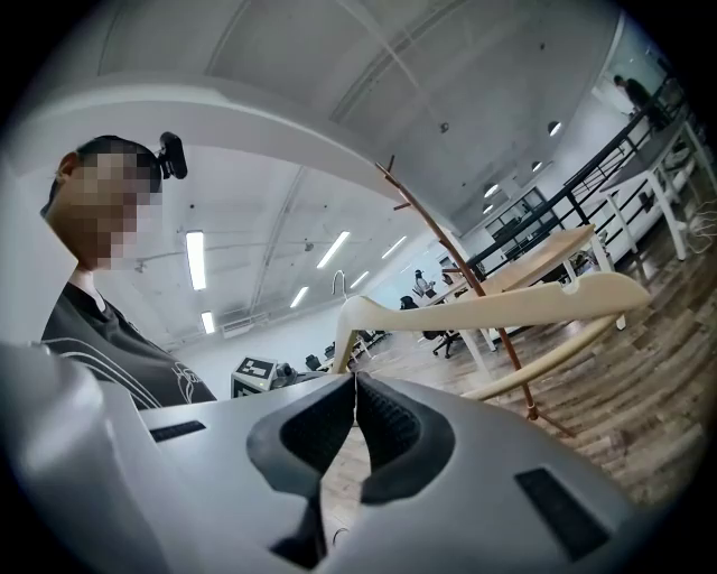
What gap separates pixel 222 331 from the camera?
13.271 feet

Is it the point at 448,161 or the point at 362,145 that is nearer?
the point at 362,145

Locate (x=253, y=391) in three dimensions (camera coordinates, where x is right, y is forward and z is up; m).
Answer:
(-0.158, 0.206, -0.159)

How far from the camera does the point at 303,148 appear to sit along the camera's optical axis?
0.834m

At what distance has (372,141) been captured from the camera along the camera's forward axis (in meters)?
2.255

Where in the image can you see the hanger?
(505, 305)

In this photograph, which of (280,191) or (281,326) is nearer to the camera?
(280,191)

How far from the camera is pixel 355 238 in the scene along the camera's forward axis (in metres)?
4.834

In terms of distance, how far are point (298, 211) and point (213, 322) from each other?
9.701ft

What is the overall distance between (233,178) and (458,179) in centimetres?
505.9

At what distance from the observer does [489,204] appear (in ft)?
16.915

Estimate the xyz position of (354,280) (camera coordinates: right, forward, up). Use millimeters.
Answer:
(-170, 6331, 197)

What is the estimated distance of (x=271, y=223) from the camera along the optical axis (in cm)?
263.7

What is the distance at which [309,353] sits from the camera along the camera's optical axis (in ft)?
17.144

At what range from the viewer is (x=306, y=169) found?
210.1 cm

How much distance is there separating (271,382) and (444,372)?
7.139ft

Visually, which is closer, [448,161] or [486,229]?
[448,161]

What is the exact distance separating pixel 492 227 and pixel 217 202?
8.691 m
